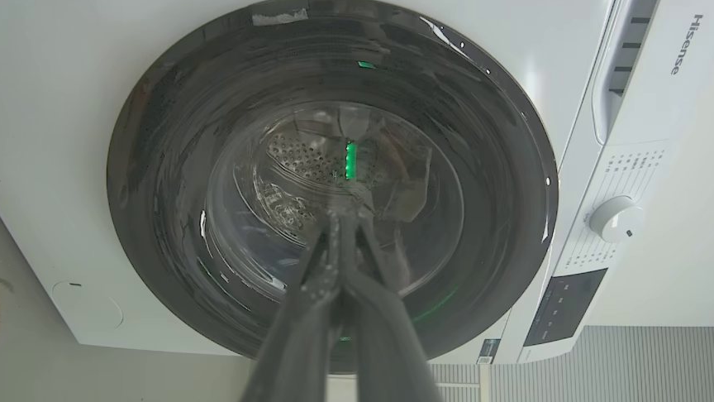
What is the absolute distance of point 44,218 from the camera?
0.53m

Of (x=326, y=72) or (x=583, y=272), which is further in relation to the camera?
(x=583, y=272)

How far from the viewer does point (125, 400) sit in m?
0.86

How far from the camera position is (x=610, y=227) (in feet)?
1.61

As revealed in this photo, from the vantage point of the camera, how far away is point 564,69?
0.39 meters

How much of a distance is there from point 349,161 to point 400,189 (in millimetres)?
71

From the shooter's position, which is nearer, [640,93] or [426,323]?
[640,93]

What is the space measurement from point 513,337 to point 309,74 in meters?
0.54

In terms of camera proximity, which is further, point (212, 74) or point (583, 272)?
point (583, 272)

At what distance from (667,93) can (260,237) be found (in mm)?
495

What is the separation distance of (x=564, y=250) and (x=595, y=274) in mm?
84

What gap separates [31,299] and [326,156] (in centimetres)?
54.6

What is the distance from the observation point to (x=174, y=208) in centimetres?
45.8

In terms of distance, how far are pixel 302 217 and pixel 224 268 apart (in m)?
0.12

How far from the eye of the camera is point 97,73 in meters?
0.40

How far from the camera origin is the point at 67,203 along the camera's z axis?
50.6 cm

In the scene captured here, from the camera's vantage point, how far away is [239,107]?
0.40 metres

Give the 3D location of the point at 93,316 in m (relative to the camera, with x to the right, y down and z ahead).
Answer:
(-0.430, 0.189, 0.645)

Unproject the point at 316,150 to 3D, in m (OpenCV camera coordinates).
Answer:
(-0.048, -0.059, 0.469)

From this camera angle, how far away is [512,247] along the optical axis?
466 mm

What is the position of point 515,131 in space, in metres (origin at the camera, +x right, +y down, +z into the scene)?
(0.153, -0.067, 0.394)
